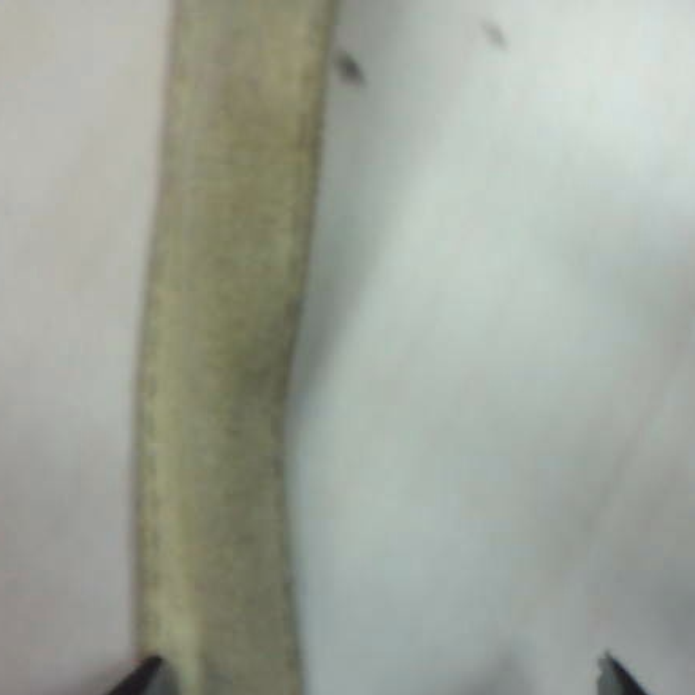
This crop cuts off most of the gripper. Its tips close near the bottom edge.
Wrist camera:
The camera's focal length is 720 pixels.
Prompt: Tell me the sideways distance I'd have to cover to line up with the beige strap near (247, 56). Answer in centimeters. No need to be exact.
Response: 2 centimetres left

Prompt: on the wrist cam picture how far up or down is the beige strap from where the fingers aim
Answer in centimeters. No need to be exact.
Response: 7 centimetres up

